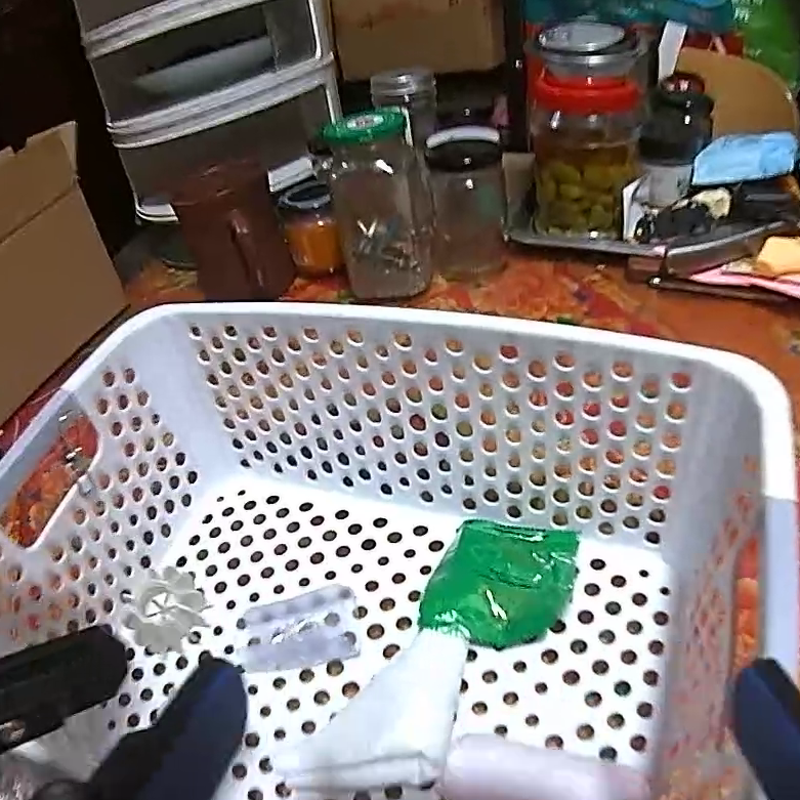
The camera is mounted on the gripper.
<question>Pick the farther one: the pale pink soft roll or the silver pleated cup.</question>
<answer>the silver pleated cup</answer>
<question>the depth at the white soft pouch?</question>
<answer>0.229 metres</answer>
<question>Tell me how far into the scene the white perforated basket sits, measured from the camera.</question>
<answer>0.256 metres</answer>
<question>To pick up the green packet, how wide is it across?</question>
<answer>0.065 metres</answer>
